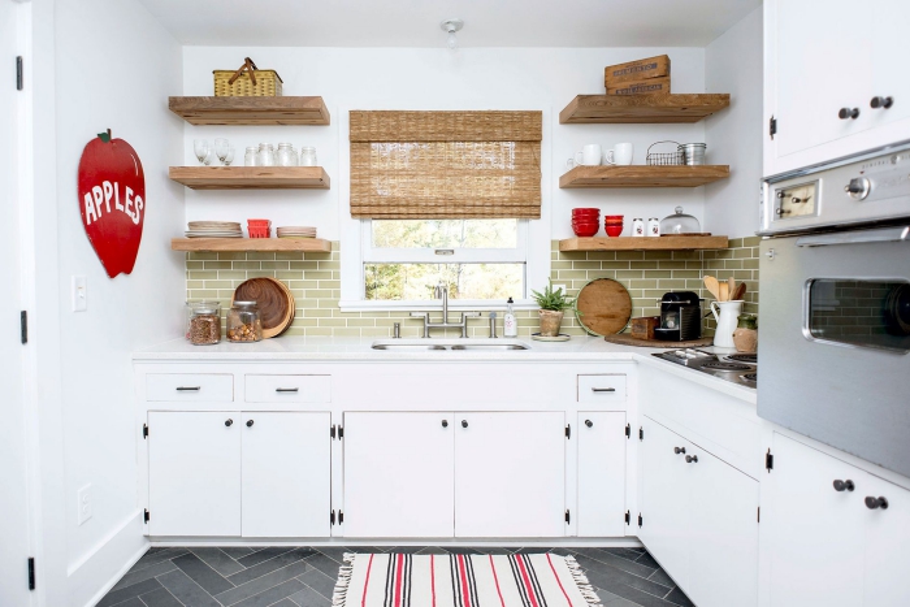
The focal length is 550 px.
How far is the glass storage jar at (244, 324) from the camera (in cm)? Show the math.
Edge pixels: (244, 300), (244, 342)
Real span ≈ 21.5 cm
Span in the image = 342 − 300 = 42 px
Distance = focal length × real span / span in the image = 550 × 21.5 / 42 = 281.5 cm
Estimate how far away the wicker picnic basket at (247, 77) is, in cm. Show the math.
Edge pixels: (213, 82), (282, 81)
Real span ≈ 35.3 cm
Span in the image = √((282 − 213)² + (82 − 81)²) = 69 px
Distance = focal length × real span / span in the image = 550 × 35.3 / 69 = 281.4 cm
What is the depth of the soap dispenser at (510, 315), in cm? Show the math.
Edge pixels: (510, 297), (510, 338)
Real span ≈ 22.8 cm
Span in the image = 338 − 297 = 41 px
Distance = focal length × real span / span in the image = 550 × 22.8 / 41 = 305.9 cm
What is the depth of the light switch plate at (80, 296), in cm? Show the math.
Edge pixels: (79, 276), (80, 311)
Real span ≈ 13.6 cm
Span in the image = √((80 − 79)² + (311 − 276)²) = 35 px
Distance = focal length × real span / span in the image = 550 × 13.6 / 35 = 213.7 cm
